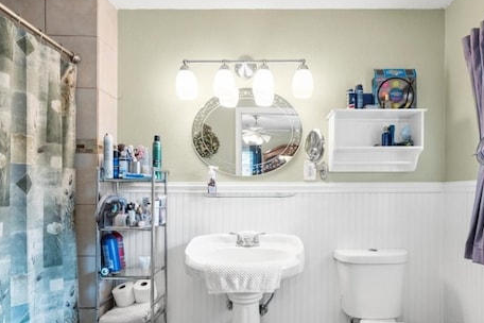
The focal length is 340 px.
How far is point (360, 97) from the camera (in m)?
1.933
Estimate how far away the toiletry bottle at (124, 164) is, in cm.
181.3
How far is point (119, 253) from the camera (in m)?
1.848
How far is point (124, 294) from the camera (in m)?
1.897
